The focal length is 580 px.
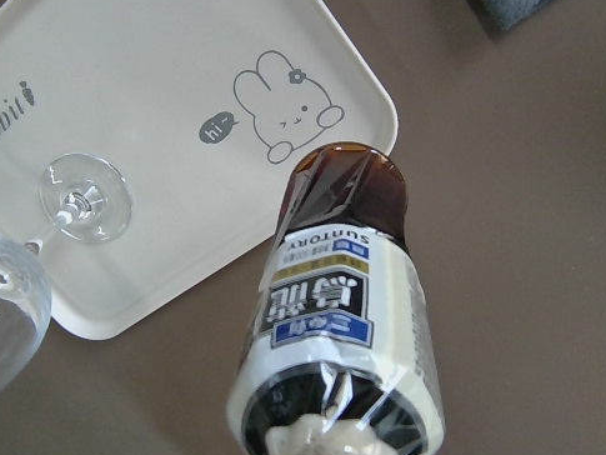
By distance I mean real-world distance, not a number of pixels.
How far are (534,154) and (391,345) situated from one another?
260 millimetres

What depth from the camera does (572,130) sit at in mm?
361

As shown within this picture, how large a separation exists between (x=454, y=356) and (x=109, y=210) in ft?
0.912

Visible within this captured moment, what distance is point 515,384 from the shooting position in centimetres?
44.9

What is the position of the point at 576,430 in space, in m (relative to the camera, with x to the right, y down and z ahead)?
(0.210, 0.156, 0.463)

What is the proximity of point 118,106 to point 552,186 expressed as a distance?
290 mm

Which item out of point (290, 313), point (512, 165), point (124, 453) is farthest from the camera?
point (124, 453)

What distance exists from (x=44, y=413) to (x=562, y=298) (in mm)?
442

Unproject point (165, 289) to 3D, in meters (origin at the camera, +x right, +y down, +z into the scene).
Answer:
(-0.105, 0.047, 0.439)

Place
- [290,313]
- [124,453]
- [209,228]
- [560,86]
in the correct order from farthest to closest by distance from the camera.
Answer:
[124,453]
[209,228]
[560,86]
[290,313]

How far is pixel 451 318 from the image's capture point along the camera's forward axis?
1.407 feet

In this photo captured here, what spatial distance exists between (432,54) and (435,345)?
0.704ft

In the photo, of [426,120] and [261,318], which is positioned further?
[426,120]

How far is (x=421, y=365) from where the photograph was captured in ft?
0.511

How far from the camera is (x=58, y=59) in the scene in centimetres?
37.0

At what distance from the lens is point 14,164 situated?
1.338 ft

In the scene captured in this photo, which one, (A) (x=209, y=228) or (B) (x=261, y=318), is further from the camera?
(A) (x=209, y=228)

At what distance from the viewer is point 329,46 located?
35.1 centimetres

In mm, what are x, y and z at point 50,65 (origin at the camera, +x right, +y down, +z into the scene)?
(-168, -108, 372)

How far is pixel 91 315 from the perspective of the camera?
18.00 inches

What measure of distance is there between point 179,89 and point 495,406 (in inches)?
13.22

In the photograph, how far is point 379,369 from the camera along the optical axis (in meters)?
0.148
